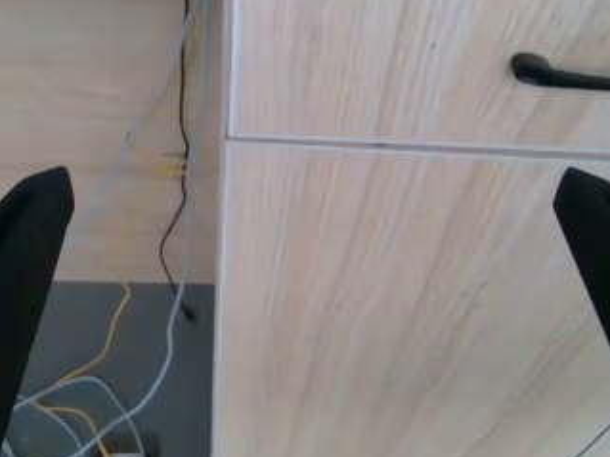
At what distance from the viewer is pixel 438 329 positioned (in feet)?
1.815

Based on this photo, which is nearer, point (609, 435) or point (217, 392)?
point (217, 392)

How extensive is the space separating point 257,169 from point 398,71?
10.5 cm

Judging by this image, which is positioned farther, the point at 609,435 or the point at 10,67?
the point at 10,67

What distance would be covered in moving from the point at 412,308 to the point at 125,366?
0.773 metres

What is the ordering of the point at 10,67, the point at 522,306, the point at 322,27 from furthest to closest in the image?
the point at 10,67 > the point at 522,306 > the point at 322,27

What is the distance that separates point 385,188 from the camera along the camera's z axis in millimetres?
420

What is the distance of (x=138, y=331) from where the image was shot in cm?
120.1

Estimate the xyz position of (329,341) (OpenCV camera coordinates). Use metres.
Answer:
(0.023, 0.098, 0.558)

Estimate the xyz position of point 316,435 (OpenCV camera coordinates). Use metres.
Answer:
(0.014, 0.225, 0.705)

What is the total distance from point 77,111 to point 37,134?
8.5cm

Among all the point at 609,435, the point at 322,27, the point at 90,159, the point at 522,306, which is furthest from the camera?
the point at 90,159

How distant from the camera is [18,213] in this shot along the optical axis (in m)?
0.110

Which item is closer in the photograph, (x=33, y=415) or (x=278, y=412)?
(x=278, y=412)

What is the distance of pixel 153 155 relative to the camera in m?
1.033

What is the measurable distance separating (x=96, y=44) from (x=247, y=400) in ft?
1.777

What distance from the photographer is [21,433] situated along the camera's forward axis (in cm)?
107.9

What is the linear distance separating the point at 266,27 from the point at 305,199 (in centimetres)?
13.0

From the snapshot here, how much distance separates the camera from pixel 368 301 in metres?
0.516

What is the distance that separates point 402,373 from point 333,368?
6.6 centimetres

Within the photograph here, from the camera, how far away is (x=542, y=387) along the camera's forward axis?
643mm

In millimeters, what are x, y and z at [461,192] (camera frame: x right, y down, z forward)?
(103, -22, 426)

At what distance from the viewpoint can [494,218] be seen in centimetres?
44.9
